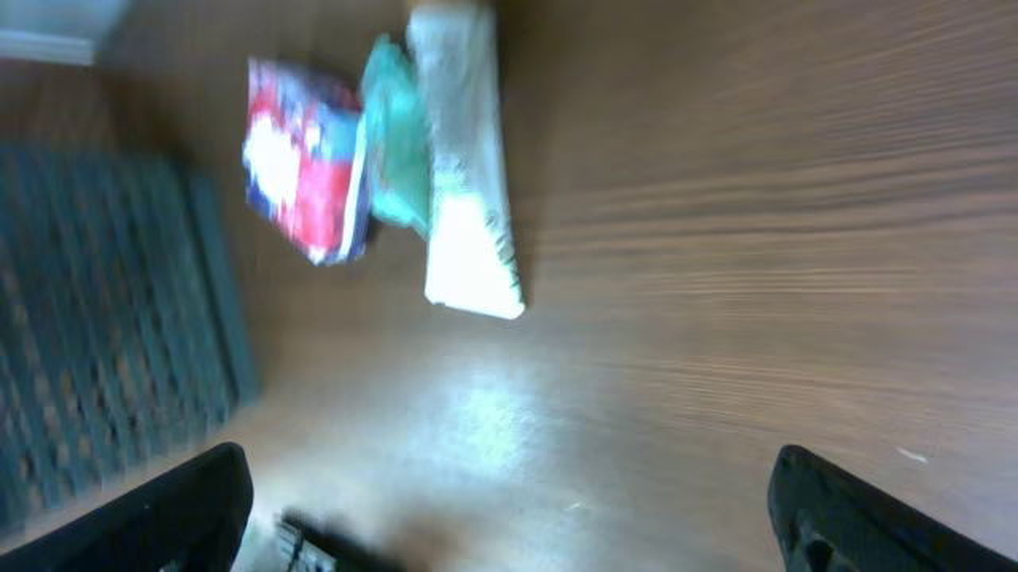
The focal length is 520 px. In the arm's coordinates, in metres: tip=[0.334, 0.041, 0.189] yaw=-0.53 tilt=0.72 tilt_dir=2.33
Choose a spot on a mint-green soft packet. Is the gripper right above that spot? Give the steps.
Mint-green soft packet: at (393, 104)
Spot straight below the gripper: (779, 283)
Gap right in the image ~ -0.224 m
Gap up in the image ~ 0.089 m
Image right, in the arm's axes = (cos(yaw), sin(yaw)) = (cos(-0.53), sin(-0.53)) = (0.863, -0.506)
Image up, in the arm's axes = (-sin(yaw), cos(yaw)) = (0.506, 0.863)
Move = gap right * image right + gap up * image up = -0.224 * (0.863, -0.506) + 0.089 * (0.506, 0.863) = (-0.148, 0.190) m
Goal = tip + move = (0.334, 0.041) + (-0.148, 0.190) = (0.186, 0.231) m
Distance to move = sqrt((-0.148)**2 + 0.190**2) = 0.241 m
Lined up (within 0.02 m)? 0.241 >= 0.02, so no
